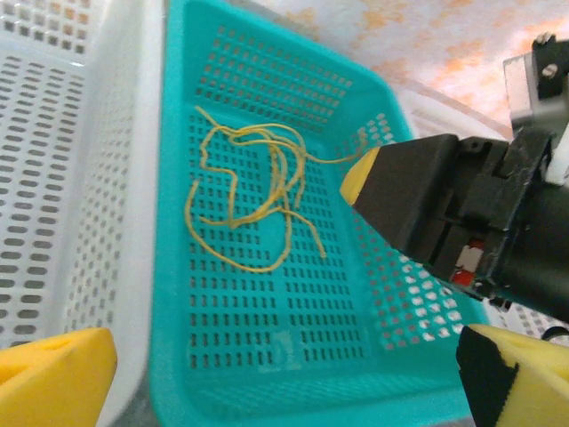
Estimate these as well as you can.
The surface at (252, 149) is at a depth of 39.2 cm.
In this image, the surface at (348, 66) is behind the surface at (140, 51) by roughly 14.9 cm.
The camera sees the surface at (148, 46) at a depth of 24.4 cm.
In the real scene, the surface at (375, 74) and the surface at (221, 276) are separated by 29.8 cm, point to point.
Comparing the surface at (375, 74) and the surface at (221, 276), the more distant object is the surface at (375, 74).
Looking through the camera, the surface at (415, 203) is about 15.9 cm away.
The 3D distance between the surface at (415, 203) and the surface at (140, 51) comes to 21.0 cm.
